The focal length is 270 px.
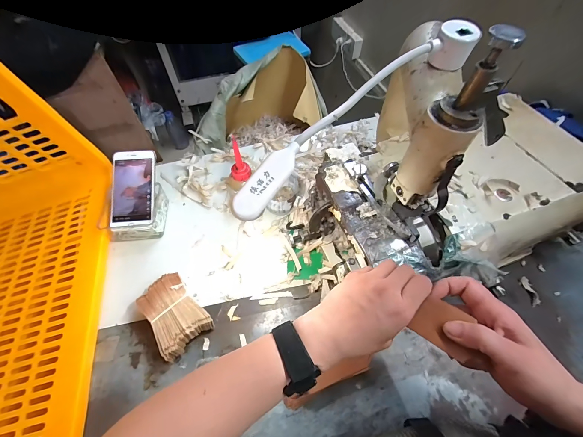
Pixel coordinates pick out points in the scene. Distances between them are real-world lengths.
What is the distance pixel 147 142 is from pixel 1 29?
65.6 cm

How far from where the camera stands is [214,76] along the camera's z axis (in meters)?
1.566

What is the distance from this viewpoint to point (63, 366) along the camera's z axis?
0.378m

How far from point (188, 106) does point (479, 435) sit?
1822 mm

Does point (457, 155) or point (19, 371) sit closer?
point (457, 155)

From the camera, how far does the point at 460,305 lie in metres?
0.281

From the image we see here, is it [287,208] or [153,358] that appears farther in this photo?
[287,208]

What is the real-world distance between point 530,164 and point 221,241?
529 mm

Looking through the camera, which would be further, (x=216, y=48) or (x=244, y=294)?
(x=216, y=48)

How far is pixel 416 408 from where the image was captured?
37.4 cm

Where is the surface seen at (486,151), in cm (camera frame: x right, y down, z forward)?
(31.4, -10.8, 43.2)

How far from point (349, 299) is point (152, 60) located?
2.183 metres

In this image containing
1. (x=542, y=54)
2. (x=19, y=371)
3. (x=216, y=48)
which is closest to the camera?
(x=19, y=371)

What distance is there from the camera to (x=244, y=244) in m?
0.502

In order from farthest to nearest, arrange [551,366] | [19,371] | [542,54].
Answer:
[542,54]
[19,371]
[551,366]

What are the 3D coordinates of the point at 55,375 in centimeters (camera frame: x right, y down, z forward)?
(-32.7, 21.8, 37.2)

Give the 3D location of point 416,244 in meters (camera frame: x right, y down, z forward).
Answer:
(0.167, 0.035, 0.358)

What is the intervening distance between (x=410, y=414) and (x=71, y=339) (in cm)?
49.6

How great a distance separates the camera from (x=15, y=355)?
1.307 ft

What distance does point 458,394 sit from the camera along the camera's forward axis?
1.261 feet

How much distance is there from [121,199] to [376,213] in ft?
1.471

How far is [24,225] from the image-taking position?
525 mm

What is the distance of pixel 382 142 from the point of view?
0.456m
